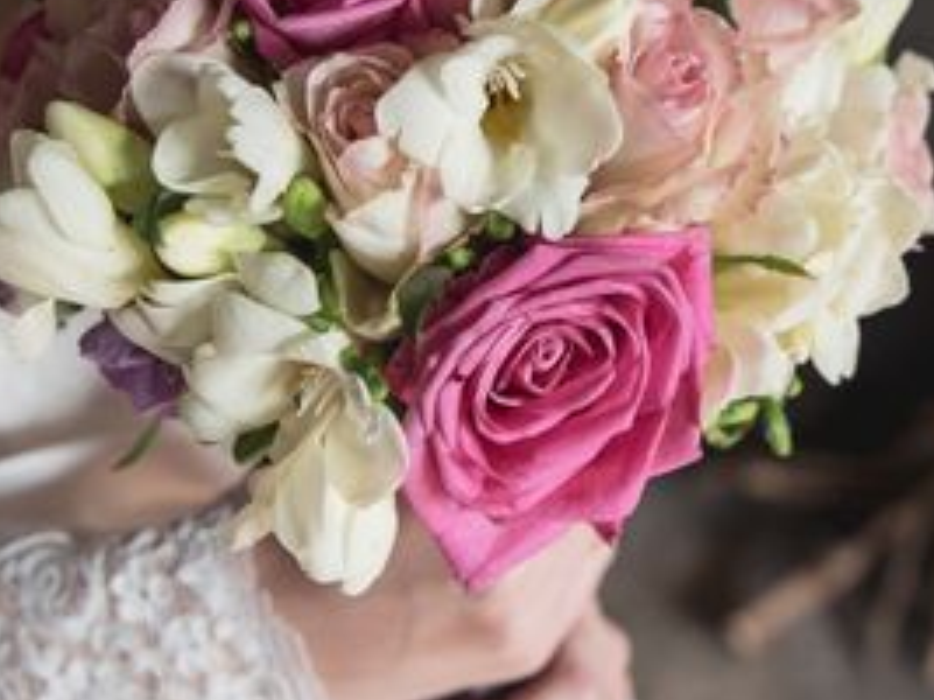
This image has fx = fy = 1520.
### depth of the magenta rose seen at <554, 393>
About 33.6 centimetres from the camera.

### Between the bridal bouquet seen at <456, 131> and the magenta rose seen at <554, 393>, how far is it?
roughly 6.2 centimetres

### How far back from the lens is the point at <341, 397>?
About 34.8 centimetres from the camera.

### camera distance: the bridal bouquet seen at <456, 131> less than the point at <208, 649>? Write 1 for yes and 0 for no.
1

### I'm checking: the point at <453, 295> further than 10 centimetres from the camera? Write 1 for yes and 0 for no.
1

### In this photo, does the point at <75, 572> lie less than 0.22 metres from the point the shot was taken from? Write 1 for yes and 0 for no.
0

